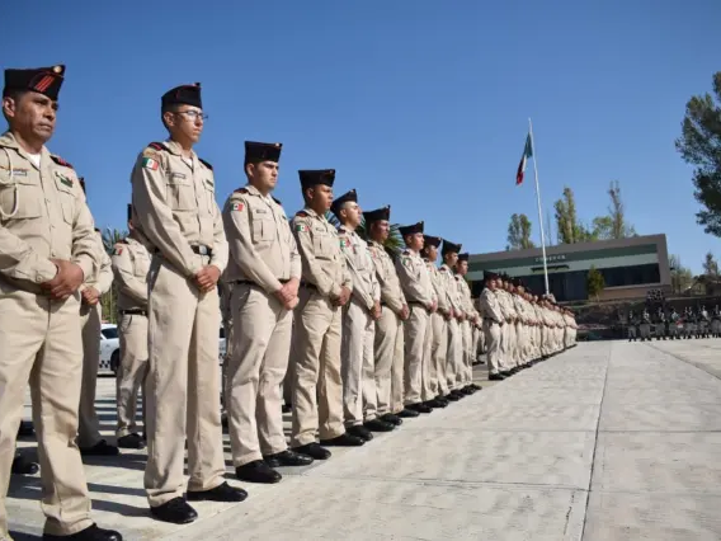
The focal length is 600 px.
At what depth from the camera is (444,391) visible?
7495 mm

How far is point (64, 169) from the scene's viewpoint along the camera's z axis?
300cm

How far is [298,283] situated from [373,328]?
1598 mm

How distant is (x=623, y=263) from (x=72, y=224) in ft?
154

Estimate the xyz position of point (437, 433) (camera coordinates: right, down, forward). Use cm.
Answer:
(64, 135, 498)

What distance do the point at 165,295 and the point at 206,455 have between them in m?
0.91

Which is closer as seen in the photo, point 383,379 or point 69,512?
point 69,512

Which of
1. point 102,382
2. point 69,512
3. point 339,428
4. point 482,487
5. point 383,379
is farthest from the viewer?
point 102,382

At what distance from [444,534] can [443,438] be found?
223cm

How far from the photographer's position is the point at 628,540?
236 centimetres

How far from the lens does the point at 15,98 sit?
110 inches

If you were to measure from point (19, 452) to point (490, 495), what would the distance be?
12.4ft

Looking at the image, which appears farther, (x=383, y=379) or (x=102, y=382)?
(x=102, y=382)

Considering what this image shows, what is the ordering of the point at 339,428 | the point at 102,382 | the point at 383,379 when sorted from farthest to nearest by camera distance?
the point at 102,382 > the point at 383,379 > the point at 339,428

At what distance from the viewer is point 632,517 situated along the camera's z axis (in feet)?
8.66

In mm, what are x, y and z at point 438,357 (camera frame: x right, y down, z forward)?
(965, 1076, 7431)

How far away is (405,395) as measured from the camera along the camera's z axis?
682cm

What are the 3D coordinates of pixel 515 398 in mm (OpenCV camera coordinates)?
(1843, 1513, 7134)

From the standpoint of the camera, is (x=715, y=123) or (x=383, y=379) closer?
(x=383, y=379)

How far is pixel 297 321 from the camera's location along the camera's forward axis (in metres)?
4.83

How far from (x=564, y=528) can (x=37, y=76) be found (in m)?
3.11

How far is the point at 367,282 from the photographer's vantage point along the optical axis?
18.3 ft

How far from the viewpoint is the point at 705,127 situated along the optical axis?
1344 inches
